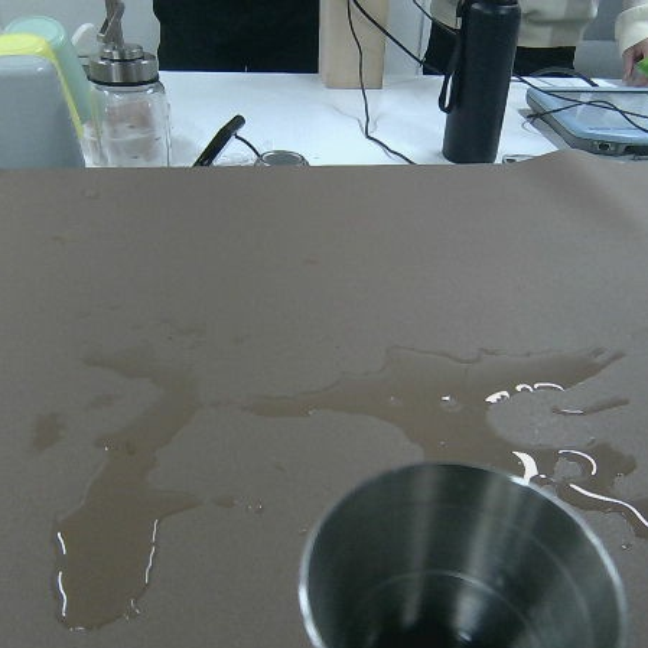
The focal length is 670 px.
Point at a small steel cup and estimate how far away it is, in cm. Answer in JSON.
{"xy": [462, 592], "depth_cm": 13.7}
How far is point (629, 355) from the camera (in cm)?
35.2
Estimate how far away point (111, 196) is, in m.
0.462
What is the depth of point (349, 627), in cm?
13.4
